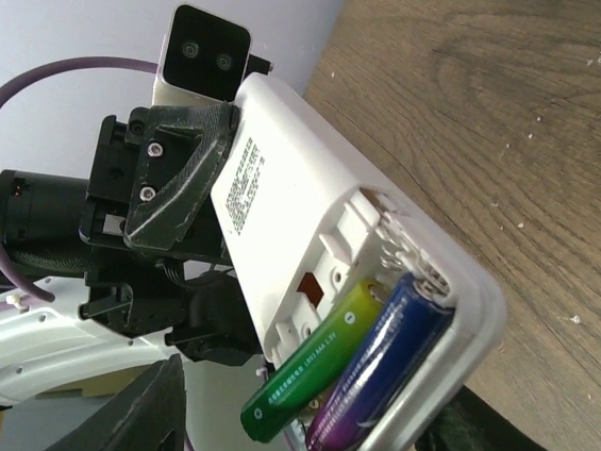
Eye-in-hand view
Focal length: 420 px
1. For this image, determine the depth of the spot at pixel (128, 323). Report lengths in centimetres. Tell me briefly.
I'd say 31.1 cm.
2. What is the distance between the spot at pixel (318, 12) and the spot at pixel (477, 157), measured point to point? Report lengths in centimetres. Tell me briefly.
It's about 38.4 cm.
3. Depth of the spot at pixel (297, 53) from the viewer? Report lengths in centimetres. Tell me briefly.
Close to 61.4 cm.
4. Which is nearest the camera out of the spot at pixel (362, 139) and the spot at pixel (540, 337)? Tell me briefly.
The spot at pixel (540, 337) is closer.
